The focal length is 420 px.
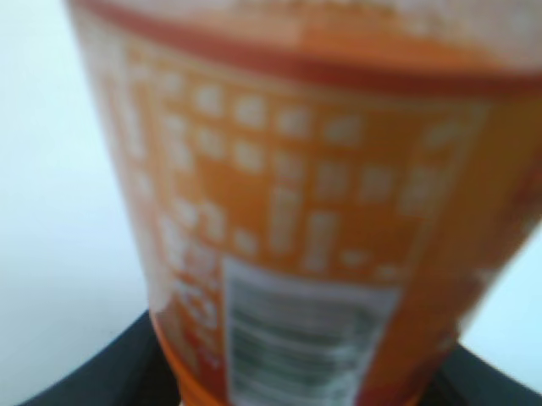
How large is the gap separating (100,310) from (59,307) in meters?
0.02

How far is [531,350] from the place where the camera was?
0.17 m

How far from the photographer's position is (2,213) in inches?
8.38

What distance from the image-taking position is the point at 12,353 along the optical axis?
0.16 metres

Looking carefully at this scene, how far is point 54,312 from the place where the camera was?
0.576 ft

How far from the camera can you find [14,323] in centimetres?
17.1

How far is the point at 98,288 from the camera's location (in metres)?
0.19

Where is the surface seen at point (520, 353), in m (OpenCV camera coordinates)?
(0.100, 0.066, 0.169)

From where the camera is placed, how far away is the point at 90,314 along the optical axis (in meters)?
0.18

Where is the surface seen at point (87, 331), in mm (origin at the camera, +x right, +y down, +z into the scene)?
(-74, 58, 169)

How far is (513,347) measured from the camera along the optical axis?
17.1 centimetres

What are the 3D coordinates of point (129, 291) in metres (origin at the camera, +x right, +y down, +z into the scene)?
(-0.063, 0.045, 0.185)

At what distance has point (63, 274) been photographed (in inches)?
7.47

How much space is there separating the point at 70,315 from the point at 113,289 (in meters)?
0.02
